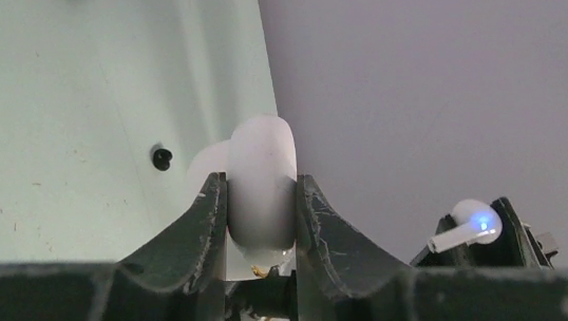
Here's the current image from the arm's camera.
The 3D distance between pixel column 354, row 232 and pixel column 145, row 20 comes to 477 millimeters.
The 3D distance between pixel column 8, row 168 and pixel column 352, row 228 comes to 334 millimeters.
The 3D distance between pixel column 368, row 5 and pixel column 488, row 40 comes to 211 millimeters.
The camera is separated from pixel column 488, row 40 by 763 millimeters.
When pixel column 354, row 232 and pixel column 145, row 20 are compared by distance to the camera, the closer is pixel column 354, row 232.
